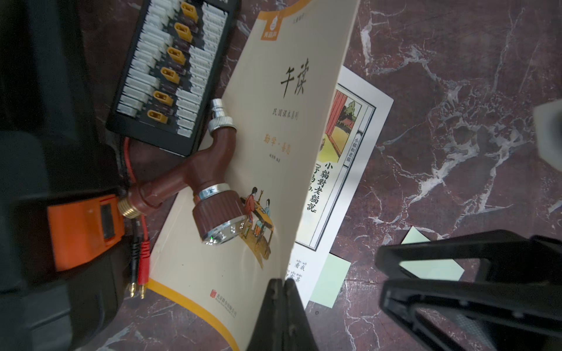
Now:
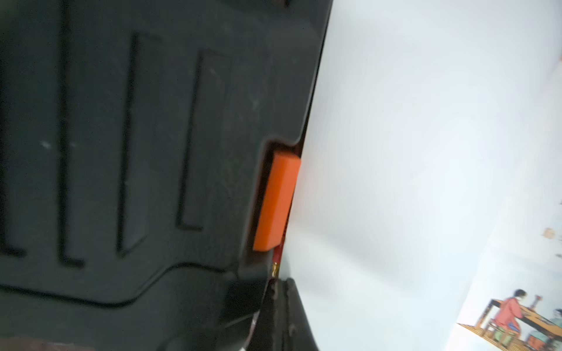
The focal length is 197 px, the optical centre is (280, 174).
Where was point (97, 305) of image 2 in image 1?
out of view
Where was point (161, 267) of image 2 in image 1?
out of view
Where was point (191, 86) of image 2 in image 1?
out of view
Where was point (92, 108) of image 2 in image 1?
out of view
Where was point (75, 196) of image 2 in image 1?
out of view
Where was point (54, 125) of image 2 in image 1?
out of view
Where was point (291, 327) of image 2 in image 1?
on the gripper
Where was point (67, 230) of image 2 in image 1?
out of view
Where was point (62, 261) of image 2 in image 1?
out of view
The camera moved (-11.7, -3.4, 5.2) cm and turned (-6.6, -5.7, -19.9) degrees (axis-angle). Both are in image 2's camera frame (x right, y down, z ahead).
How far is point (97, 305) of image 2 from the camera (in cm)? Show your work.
Match in image 1: out of view, so can't triangulate
Depth ≈ 6.5 cm
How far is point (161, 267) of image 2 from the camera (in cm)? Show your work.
Match in image 1: out of view, so can't triangulate
Depth ≈ 6.3 cm
